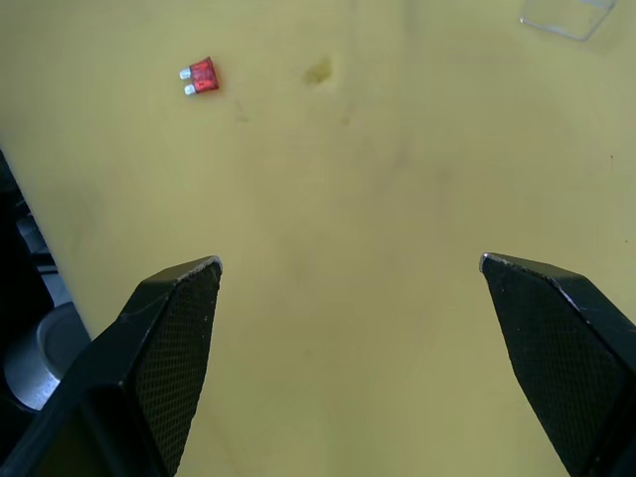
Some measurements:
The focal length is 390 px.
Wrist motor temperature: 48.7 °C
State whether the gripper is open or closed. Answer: The gripper is open, with a wide gap between its fingers.
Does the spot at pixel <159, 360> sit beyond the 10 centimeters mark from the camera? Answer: No
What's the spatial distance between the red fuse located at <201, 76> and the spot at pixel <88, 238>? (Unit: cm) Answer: 10.2
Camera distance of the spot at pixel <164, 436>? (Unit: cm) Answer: 6.6
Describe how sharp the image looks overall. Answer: The image looks a little soft and grainy, but the main shapes are clear.
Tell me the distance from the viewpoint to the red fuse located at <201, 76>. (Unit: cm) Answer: 20.1
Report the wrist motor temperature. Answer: 48.7 °C
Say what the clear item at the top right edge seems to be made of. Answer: It seems to be made of transparent plastic or glass.
